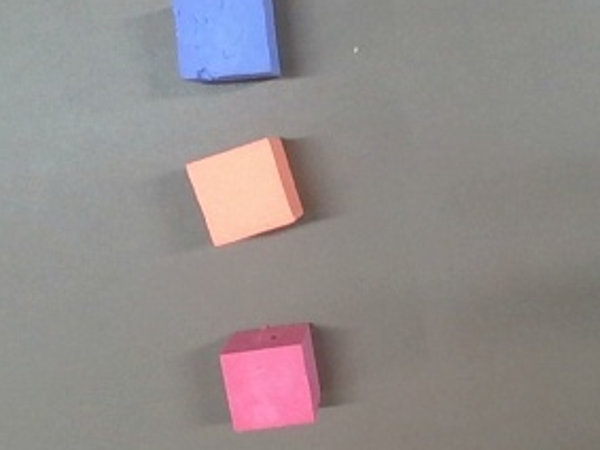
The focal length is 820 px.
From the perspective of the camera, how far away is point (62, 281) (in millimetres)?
646

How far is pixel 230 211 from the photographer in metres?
0.563

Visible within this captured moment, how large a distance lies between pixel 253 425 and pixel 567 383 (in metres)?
0.244

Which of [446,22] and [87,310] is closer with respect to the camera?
[446,22]

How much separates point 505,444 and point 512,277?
0.442 ft

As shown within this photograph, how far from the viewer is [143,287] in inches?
25.27

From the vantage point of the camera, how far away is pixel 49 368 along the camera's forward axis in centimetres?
65.6

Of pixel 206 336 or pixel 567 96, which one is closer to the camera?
pixel 567 96

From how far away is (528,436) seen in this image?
24.79 inches

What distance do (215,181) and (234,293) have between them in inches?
4.39

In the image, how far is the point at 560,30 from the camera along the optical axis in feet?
1.936

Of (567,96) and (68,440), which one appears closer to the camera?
(567,96)

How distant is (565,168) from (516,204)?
44 millimetres

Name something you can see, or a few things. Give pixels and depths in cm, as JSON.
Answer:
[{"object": "purple-blue cube", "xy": [227, 32], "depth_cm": 55.4}, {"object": "orange block", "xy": [244, 192], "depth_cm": 56.0}, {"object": "pinkish-red cube", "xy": [270, 381], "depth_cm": 58.4}]

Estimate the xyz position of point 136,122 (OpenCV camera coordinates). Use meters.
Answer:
(-0.121, -0.076, 0.626)

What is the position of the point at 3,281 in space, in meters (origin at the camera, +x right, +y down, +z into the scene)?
(-0.230, 0.044, 0.650)

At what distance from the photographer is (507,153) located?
605 mm

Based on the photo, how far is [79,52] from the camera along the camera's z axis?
0.622 metres
